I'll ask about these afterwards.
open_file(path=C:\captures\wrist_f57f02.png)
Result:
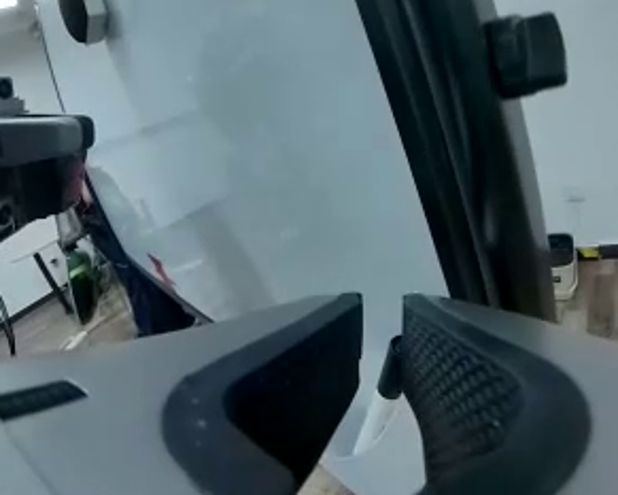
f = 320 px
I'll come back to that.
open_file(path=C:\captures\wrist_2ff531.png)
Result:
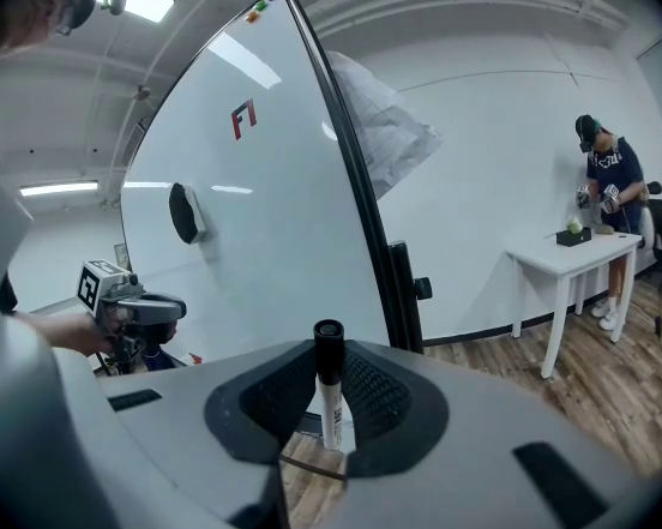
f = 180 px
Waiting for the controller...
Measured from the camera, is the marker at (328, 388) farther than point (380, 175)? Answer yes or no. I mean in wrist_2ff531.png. No
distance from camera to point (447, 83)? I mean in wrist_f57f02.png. 2.8 in
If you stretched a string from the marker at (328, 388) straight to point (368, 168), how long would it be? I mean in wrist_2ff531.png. 9.1 in
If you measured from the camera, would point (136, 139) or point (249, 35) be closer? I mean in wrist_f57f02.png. Point (249, 35)
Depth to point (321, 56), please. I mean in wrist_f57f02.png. 4.4 in
